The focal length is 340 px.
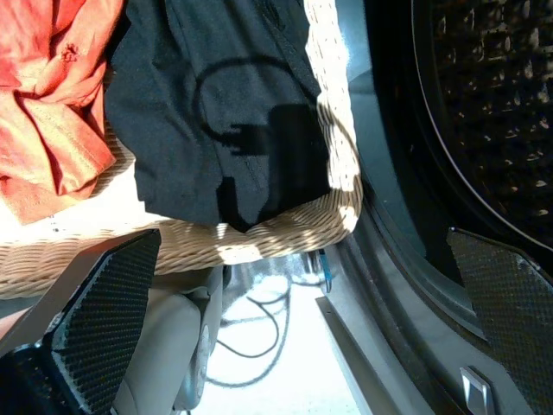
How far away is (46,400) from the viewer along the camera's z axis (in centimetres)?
6.1

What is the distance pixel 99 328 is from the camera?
0.07 metres

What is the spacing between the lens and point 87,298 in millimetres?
68

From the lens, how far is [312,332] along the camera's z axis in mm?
607

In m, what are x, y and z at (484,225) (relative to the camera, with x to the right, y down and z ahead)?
(0.144, 0.013, 0.232)

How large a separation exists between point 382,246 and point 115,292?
0.21m

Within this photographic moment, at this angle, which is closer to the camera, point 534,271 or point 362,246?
point 534,271

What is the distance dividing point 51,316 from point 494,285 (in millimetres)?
105

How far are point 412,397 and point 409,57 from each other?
259mm

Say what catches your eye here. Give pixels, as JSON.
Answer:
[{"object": "sunlit basket", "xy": [285, 221]}]

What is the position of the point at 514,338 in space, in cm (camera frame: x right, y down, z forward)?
(6.0, 3.3, 8.4)

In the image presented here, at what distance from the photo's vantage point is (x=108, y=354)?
76 millimetres

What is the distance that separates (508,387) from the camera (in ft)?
0.48

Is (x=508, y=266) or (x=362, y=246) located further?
(x=362, y=246)

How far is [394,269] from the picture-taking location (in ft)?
0.79

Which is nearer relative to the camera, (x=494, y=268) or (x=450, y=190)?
(x=494, y=268)

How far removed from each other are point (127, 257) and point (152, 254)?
0.01 m

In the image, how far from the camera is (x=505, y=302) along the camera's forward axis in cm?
8.7
